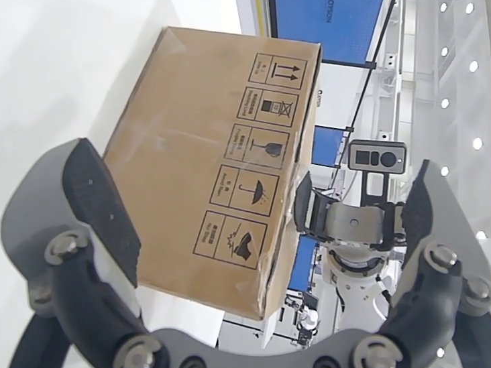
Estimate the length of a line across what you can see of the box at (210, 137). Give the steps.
True size ≈ 23.1 cm
Endpoints: (186, 298), (226, 34)
Size in pixels = √((226 − 186)² + (298 − 34)²) = 267 px
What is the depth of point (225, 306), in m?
0.22
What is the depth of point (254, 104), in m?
0.27
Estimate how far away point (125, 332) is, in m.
0.07
